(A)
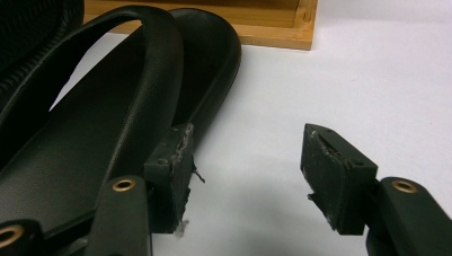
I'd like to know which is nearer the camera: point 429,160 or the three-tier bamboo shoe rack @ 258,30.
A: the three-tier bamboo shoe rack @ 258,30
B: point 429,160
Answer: B
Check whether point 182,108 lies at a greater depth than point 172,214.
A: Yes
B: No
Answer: A
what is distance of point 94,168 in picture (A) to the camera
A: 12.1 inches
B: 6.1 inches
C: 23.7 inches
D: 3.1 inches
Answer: B
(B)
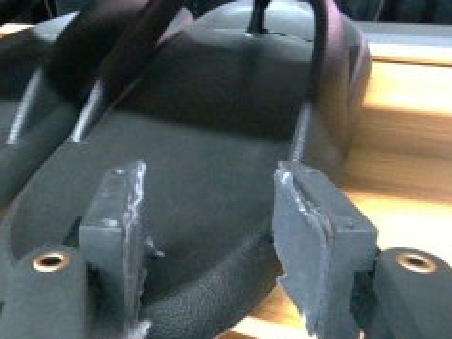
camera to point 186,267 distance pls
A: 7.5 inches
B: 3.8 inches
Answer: B
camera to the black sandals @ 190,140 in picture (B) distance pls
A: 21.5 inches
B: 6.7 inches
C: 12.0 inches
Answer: B
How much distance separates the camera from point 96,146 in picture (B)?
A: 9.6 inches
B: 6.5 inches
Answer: B
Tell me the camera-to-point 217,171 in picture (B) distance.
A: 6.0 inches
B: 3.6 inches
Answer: A
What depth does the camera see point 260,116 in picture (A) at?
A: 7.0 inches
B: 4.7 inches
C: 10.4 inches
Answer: A
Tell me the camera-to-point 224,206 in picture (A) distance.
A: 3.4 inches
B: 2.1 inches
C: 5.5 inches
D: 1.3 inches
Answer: C
